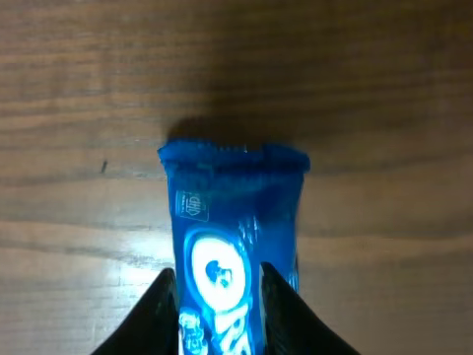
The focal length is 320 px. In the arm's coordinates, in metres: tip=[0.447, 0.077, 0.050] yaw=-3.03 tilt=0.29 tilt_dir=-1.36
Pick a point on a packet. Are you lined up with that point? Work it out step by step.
Packet: pixel (235, 186)
Spot straight below the gripper: (209, 271)
Offset right in the picture: about 0.008 m
Offset up in the picture: about 0.028 m
Picture right, in the arm's axes = (cos(yaw), sin(yaw)) = (cos(-3.03), sin(-3.03)) = (-0.994, -0.111)
Picture up, in the arm's axes = (-sin(yaw), cos(yaw)) = (0.111, -0.994)
Move = offset right * picture right + offset up * picture up = 0.008 * (-0.994, -0.111) + 0.028 * (0.111, -0.994) = (-0.005, -0.029) m
Goal = tip + move = (0.447, 0.077) + (-0.005, -0.029) = (0.442, 0.048) m
Distance to move = sqrt((-0.005)^2 + (-0.029)^2) = 0.029 m
Lined up (within 0.02 m)? 0.029 >= 0.02, so no
